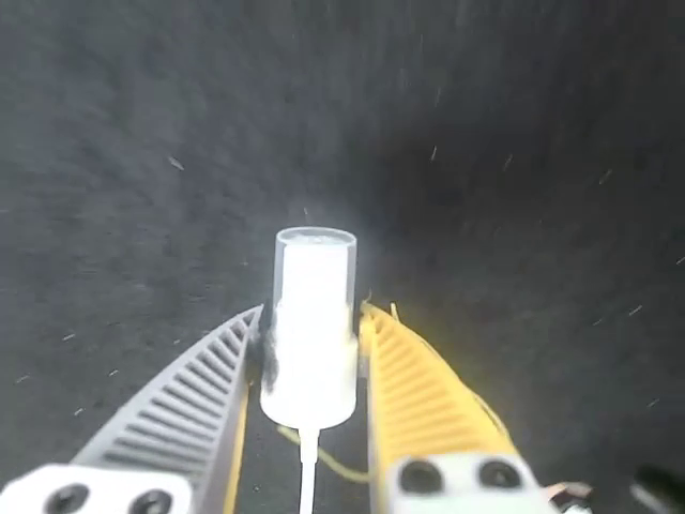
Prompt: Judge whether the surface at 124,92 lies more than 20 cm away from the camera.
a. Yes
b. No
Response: b

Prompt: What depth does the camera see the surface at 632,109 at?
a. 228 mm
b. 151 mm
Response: b

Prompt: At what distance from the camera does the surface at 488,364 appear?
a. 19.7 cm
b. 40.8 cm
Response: a

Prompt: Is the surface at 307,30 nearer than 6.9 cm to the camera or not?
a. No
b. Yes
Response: a

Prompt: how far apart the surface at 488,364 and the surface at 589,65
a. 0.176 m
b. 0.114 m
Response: b

